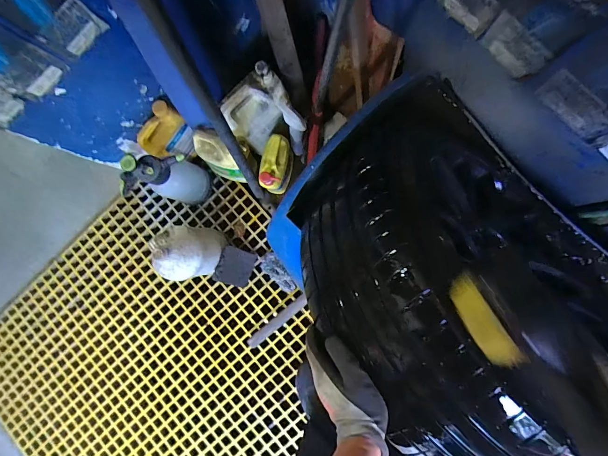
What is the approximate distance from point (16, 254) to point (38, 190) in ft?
0.867

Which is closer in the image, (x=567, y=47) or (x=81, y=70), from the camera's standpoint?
(x=567, y=47)

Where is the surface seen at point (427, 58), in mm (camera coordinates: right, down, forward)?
(272, -371, 746)

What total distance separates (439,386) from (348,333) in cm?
12.7

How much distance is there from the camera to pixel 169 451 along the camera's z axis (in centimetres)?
25.7

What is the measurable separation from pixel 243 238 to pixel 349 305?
706mm

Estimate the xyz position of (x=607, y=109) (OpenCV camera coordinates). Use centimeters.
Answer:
(43.9, -17.1, 48.8)

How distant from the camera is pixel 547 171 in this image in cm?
70.3

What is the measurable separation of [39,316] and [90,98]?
84.7 centimetres

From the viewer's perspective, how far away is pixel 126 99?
880 mm

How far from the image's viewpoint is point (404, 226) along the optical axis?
1.402 feet

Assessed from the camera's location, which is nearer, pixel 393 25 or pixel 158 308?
pixel 158 308

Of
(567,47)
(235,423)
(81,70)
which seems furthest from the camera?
(81,70)

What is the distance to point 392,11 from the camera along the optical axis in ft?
2.357

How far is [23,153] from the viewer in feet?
4.120

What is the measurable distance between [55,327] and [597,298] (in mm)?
1571

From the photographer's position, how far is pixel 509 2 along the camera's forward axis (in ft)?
1.621

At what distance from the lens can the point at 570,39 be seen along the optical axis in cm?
45.5

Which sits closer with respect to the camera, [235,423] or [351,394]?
[235,423]

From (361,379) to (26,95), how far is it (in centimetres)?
82.8

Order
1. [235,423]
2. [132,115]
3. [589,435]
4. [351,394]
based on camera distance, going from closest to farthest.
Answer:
[235,423] → [589,435] → [351,394] → [132,115]

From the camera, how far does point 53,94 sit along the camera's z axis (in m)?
0.727

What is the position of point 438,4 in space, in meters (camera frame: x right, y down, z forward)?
(0.238, -0.395, 0.600)
